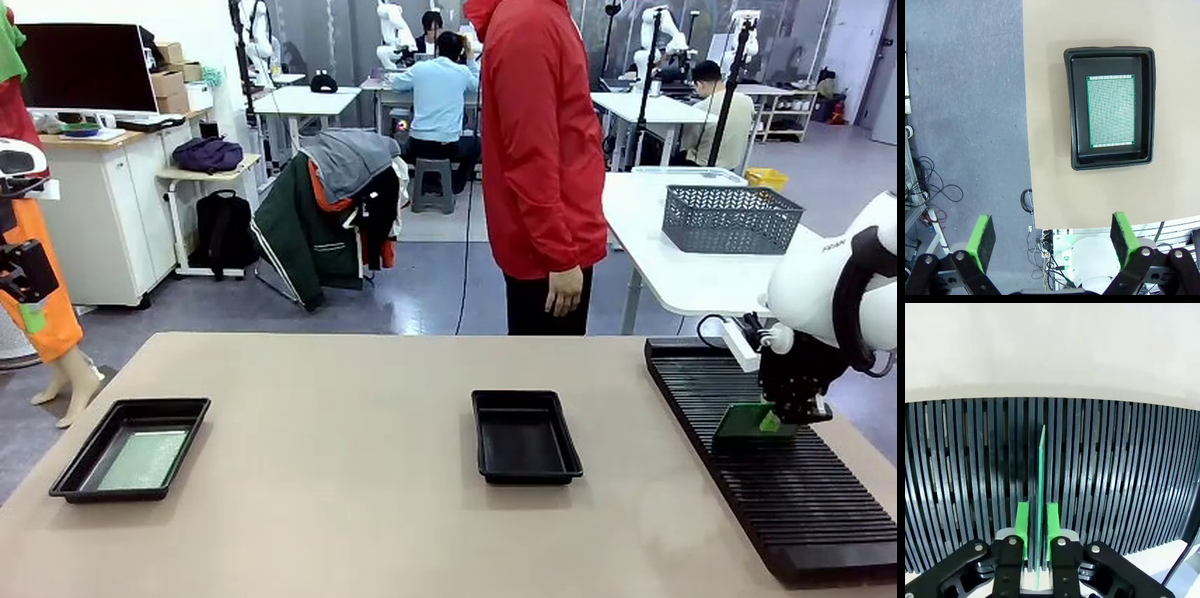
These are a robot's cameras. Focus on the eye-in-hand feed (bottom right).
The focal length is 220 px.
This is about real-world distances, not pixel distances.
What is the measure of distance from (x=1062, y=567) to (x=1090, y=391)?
15.9cm

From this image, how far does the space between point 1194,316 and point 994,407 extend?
0.918 feet

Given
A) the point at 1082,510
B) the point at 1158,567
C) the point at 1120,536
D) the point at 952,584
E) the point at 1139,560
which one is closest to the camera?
the point at 952,584

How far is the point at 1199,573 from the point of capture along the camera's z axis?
40.9cm

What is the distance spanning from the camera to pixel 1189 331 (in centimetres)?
21.1

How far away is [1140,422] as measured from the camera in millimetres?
196

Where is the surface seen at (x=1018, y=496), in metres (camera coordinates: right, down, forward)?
(-0.028, 0.039, 0.185)

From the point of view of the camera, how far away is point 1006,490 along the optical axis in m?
0.184

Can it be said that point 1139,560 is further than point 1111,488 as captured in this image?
Yes

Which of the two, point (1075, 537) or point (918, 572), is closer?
point (1075, 537)

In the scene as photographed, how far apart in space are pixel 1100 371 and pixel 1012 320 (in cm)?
9.3

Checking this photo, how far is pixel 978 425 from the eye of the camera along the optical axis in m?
0.161

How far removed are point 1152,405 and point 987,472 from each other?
164 millimetres

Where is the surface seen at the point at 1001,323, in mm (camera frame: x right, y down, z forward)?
(-42, -110, 165)

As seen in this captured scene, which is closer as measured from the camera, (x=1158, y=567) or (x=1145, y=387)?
(x=1145, y=387)

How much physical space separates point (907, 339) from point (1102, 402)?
182 mm

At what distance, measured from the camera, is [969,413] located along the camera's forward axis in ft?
0.514

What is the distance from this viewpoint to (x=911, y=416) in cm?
14.5

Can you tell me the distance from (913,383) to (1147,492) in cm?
25.3

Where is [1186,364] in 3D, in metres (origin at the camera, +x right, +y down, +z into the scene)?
(0.167, -0.105, 0.221)

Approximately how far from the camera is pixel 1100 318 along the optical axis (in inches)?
7.24

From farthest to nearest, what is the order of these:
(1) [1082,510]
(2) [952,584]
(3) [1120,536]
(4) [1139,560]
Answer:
(4) [1139,560], (3) [1120,536], (1) [1082,510], (2) [952,584]

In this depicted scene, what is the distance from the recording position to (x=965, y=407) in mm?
159
